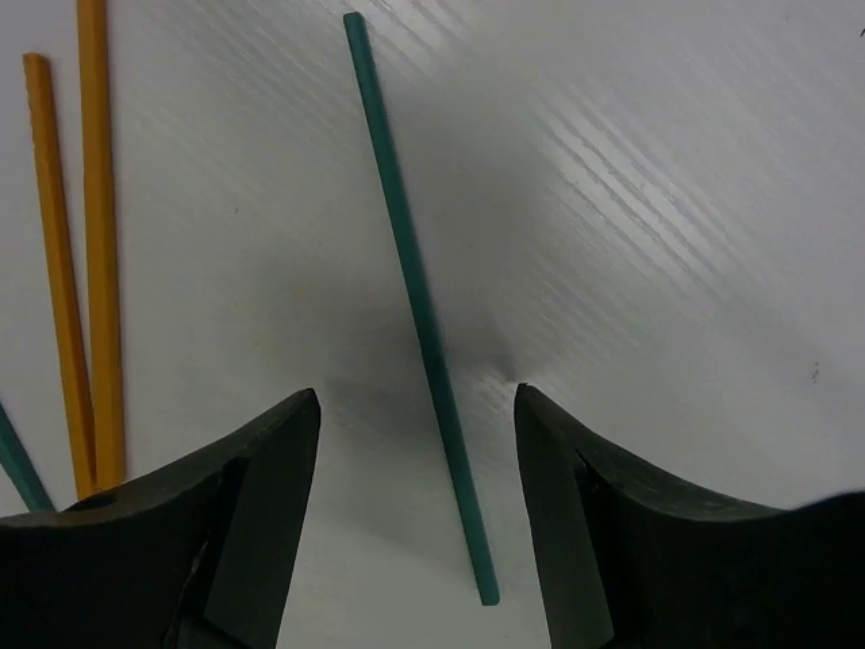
Along the tool's pointing axis, how far past the tip is the dark teal chopstick seen at column 356, row 26? Give it in mm. A rough figure will do.
45 millimetres in the pointing direction.
how far is the orange chopstick seen at column 37, row 68 in front of gripper along the direction its pointing
Give it in mm. A rough figure will do.
The orange chopstick seen at column 37, row 68: 45 millimetres.
In the left-right direction, how far is the dark teal chopstick seen at column 356, row 26 from the fingers? Give it in mm. A rough figure will do.
That's 12 millimetres to the left.
Looking at the image, how far left or right of the fingertips is the orange chopstick seen at column 37, row 68? Give it in mm. A rough figure will do.
87 millimetres to the left.
